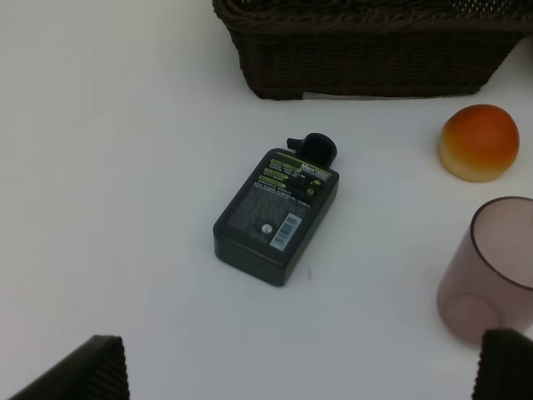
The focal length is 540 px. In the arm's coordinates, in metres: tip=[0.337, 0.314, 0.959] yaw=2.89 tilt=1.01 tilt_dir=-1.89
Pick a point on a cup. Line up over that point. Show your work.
Cup: at (525, 232)
Going straight down, the gripper lands: below the picture
Offset right in the picture ≈ 0.170 m
Offset up in the picture ≈ 0.148 m
Picture right, in the arm's axes = (cos(yaw), sin(yaw)) = (cos(2.89), sin(2.89)) = (-0.969, 0.249)
Picture up, in the arm's axes = (-sin(yaw), cos(yaw)) = (-0.249, -0.969)
Move = offset right · picture right + offset up · picture up = 0.170 · (-0.969, 0.249) + 0.148 · (-0.249, -0.969) = (-0.202, -0.101) m
New position = tip + move = (0.337, 0.314) + (-0.202, -0.101) = (0.135, 0.213) m
Length of the move = √((-0.202)² + (-0.101)²) = 0.226 m
Lined up already (within 0.02 m)? 0.226 ≥ 0.02, so no
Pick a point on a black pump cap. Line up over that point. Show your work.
Black pump cap: at (316, 147)
Going straight down, the gripper lands: below the picture
Offset right in the picture ≈ 0.046 m
Offset up in the picture ≈ 0.264 m
Picture right, in the arm's axes = (cos(yaw), sin(yaw)) = (cos(2.89), sin(2.89)) = (-0.969, 0.249)
Picture up, in the arm's axes = (-sin(yaw), cos(yaw)) = (-0.249, -0.969)
Move = offset right · picture right + offset up · picture up = 0.046 · (-0.969, 0.249) + 0.264 · (-0.249, -0.969) = (-0.110, -0.244) m
New position = tip + move = (0.337, 0.314) + (-0.110, -0.244) = (0.227, 0.070) m
Length of the move = √((-0.110)² + (-0.244)²) = 0.268 m
Lined up already (within 0.02 m)? 0.268 ≥ 0.02, so no
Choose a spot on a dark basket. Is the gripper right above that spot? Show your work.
Dark basket: at (376, 48)
Going straight down, the gripper lands: below the picture
Offset right in the picture ≈ 0.096 m
Offset up in the picture ≈ 0.346 m
Picture right, in the arm's axes = (cos(yaw), sin(yaw)) = (cos(2.89), sin(2.89)) = (-0.969, 0.249)
Picture up, in the arm's axes = (-sin(yaw), cos(yaw)) = (-0.249, -0.969)
Move = offset right · picture right + offset up · picture up = 0.096 · (-0.969, 0.249) + 0.346 · (-0.249, -0.969) = (-0.179, -0.311) m
New position = tip + move = (0.337, 0.314) + (-0.179, -0.311) = (0.158, 0.003) m
Length of the move = √((-0.179)² + (-0.311)²) = 0.359 m
Lined up (within 0.02 m)? 0.359 ≥ 0.02, so no
